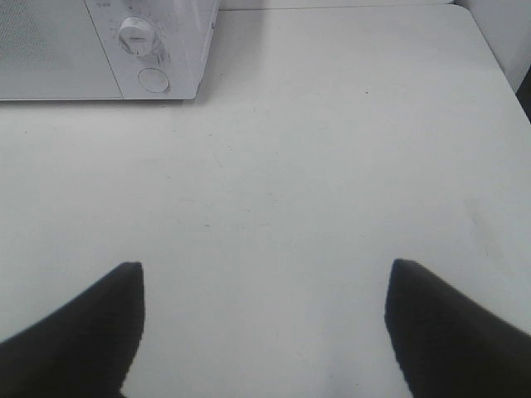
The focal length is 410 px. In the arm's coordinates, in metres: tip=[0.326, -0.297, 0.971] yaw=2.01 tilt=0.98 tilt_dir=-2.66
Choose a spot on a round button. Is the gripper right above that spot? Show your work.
Round button: pixel (153, 80)
Where the gripper would land: below the picture
Error right in the picture ≈ -0.140 m
Error up in the picture ≈ 0.347 m
Picture right, in the arm's axes = (cos(yaw), sin(yaw)) = (cos(2.01), sin(2.01)) = (-0.425, 0.905)
Picture up, in the arm's axes = (-sin(yaw), cos(yaw)) = (-0.905, -0.425)
Move = error right × picture right + error up × picture up = -0.140 × (-0.425, 0.905) + 0.347 × (-0.905, -0.425) = (-0.255, -0.274) m
Goal = tip + move = (0.326, -0.297) + (-0.255, -0.274) = (0.071, -0.571) m
Distance to move = √((-0.255)² + (-0.274)²) = 0.374 m
Lined up (within 0.02 m)? 0.374 ≥ 0.02, so no
